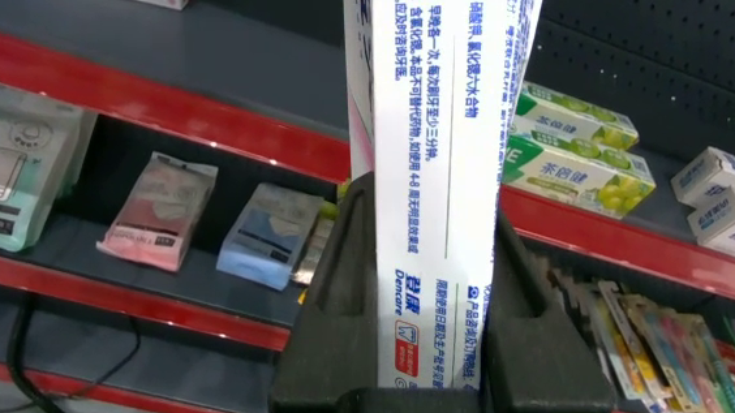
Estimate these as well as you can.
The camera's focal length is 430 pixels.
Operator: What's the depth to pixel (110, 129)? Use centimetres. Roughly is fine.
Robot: 79
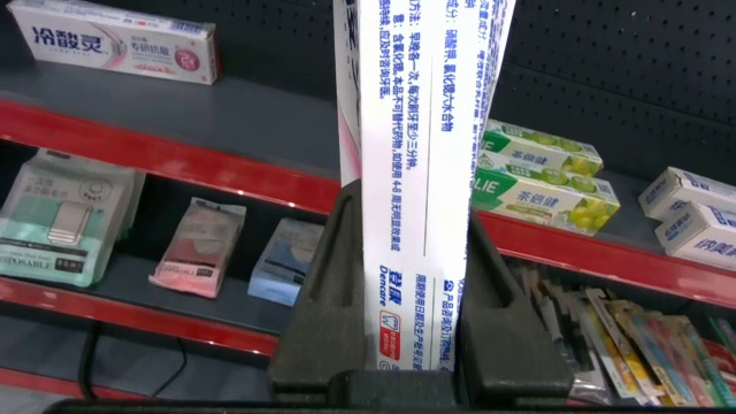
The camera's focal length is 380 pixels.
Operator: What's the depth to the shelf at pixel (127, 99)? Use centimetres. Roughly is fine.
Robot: 42
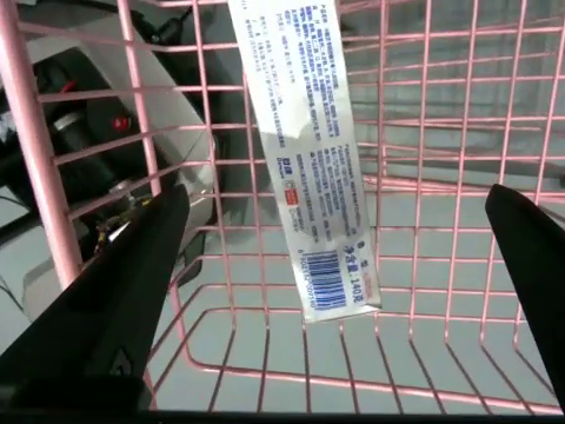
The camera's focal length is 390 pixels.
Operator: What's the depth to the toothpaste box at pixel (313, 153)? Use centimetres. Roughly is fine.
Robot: 16
